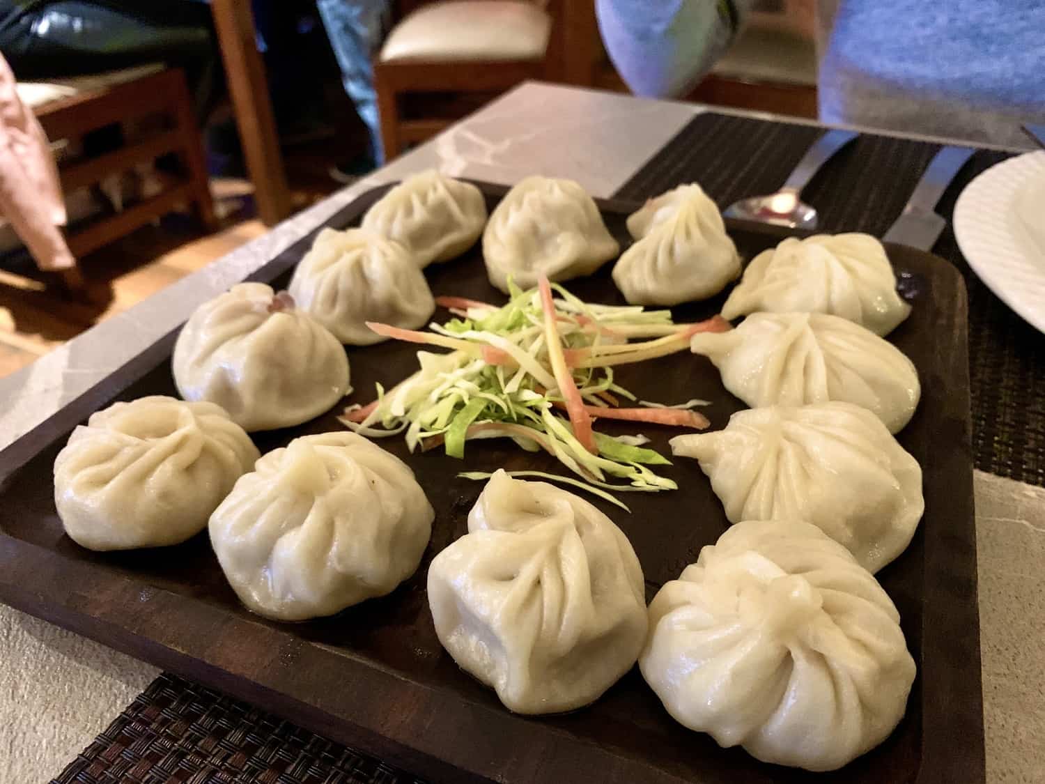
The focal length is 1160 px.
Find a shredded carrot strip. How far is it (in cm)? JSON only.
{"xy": [564, 373], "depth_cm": 34.8}
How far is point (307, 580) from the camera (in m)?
0.283
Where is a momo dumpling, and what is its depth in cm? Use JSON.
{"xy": [781, 648], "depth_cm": 25.6}
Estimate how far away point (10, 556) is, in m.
0.293
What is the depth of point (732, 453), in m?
0.315
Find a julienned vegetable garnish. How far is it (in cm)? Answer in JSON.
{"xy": [535, 382], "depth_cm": 35.7}
